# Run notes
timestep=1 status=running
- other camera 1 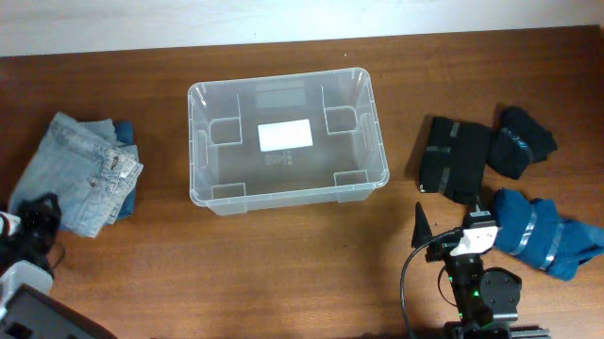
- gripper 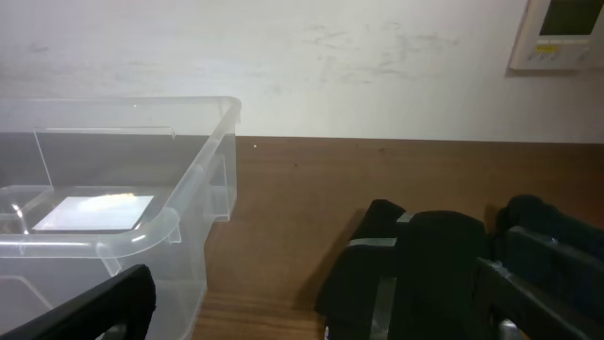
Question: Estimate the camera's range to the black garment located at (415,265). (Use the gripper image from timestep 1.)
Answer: 259mm

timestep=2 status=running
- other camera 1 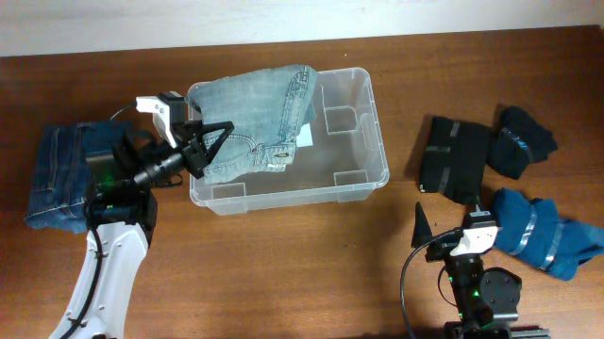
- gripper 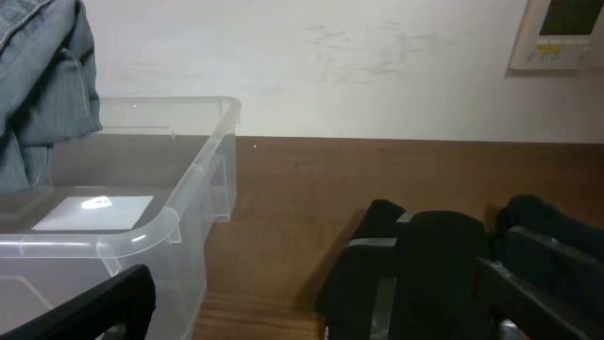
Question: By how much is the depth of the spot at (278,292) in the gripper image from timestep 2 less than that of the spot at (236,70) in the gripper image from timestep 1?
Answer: 271mm

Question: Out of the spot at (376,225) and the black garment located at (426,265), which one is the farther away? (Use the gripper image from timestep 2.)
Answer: the spot at (376,225)

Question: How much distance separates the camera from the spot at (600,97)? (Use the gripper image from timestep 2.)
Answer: 544mm

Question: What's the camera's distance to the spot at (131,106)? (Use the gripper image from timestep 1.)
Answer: 398mm

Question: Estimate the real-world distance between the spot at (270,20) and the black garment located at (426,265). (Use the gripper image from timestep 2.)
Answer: 457mm

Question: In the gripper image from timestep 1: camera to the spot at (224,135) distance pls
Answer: 326mm

